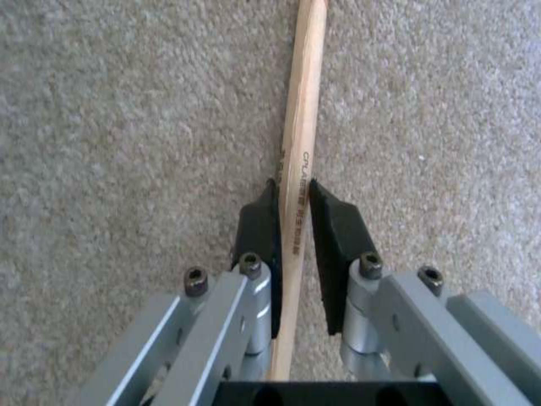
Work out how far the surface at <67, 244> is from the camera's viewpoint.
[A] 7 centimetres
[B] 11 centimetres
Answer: [B] 11 centimetres
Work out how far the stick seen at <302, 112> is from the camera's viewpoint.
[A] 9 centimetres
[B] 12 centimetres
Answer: [B] 12 centimetres
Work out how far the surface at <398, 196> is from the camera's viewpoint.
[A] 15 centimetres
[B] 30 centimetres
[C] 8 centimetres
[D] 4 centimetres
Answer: [A] 15 centimetres
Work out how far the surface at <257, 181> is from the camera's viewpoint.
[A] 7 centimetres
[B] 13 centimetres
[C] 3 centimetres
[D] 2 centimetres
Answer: [B] 13 centimetres
